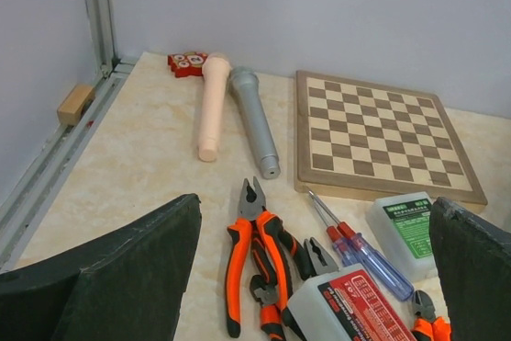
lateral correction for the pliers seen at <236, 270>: left
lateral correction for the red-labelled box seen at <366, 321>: right
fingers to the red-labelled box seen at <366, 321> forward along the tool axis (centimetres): 3.5
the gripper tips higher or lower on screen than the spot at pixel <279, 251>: higher
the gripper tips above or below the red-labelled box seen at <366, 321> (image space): above
